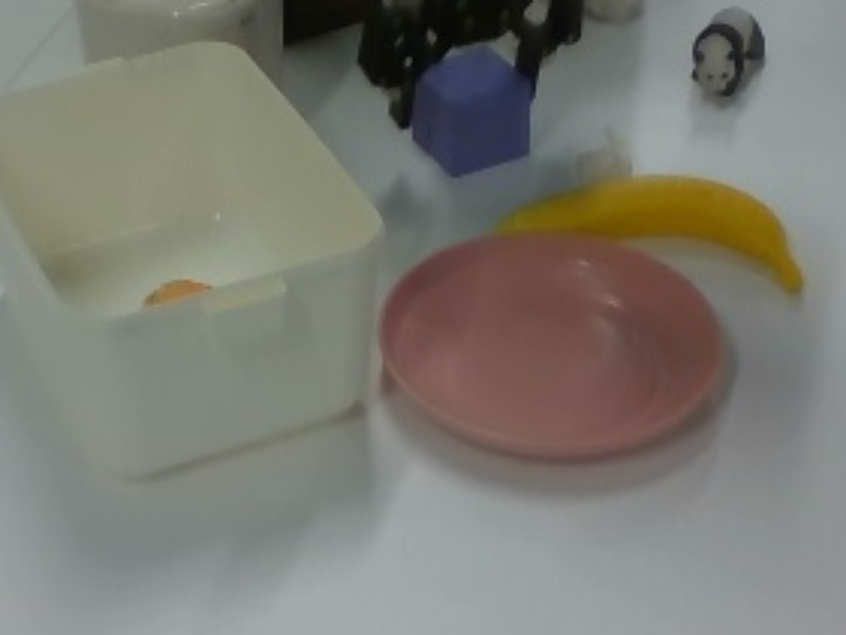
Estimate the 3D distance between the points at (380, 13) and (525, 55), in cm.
12.7
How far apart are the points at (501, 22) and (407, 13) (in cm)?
6.7
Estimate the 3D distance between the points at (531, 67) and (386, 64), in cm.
11.4
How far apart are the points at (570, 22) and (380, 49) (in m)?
0.14
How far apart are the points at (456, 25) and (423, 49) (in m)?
0.03
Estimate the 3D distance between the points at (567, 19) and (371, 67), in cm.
13.4
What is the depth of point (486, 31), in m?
1.19
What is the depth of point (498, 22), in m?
1.19
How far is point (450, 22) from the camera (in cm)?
117.1
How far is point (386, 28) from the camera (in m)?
1.16
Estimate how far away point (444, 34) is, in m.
1.17
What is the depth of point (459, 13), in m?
1.17
